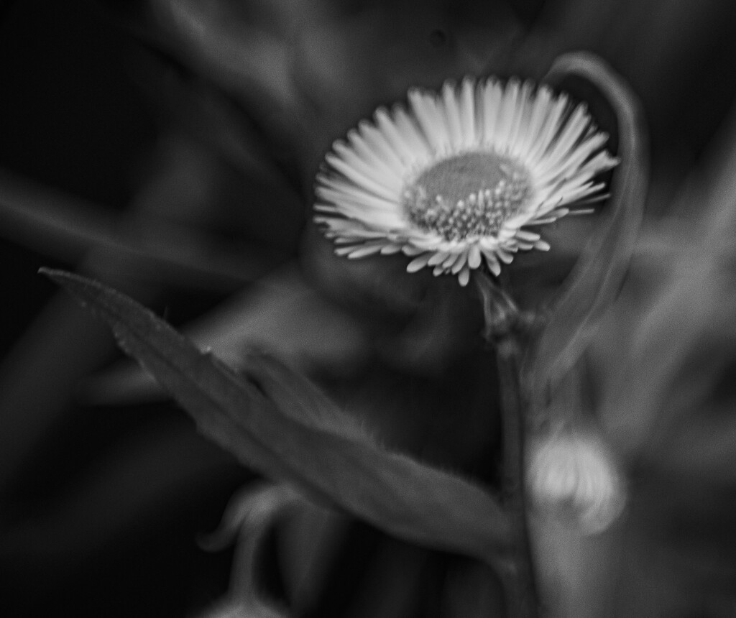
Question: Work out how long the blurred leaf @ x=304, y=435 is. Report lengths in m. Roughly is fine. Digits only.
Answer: 0.03

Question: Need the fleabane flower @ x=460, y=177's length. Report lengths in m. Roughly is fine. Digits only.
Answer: 0.02

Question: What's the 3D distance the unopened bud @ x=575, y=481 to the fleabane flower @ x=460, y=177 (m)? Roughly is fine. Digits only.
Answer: 0.03

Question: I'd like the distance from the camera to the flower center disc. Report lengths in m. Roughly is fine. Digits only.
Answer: 0.09

